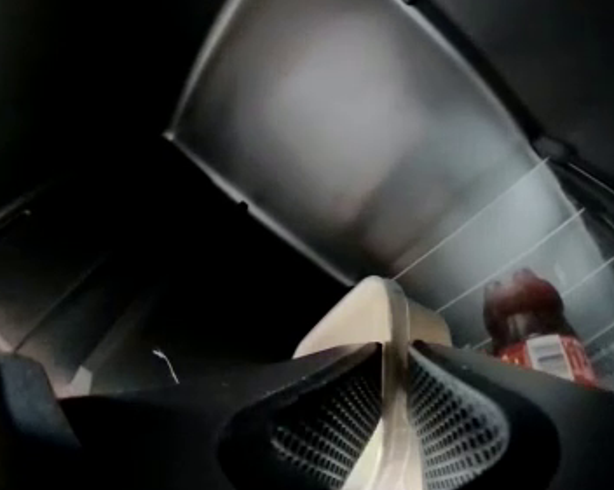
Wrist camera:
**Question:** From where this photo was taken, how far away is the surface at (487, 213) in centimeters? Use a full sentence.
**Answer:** Along the camera's viewing axis, the surface at (487, 213) is 24.9 centimetres out.

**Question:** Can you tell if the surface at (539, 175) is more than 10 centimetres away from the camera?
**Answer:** Yes

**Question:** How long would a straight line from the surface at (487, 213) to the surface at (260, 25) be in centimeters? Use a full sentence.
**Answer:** From the surface at (487, 213) to the surface at (260, 25) it is 33.0 centimetres.

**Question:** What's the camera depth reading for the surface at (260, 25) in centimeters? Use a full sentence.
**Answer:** The camera's distance to the surface at (260, 25) comes out to 23.7 centimetres.

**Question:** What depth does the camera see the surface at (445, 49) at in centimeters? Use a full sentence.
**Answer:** The distance between the lens and the surface at (445, 49) is 18.1 centimetres.

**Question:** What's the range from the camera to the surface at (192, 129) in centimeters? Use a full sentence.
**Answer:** Relative to the camera, the surface at (192, 129) sits at a depth of 34.0 centimetres.

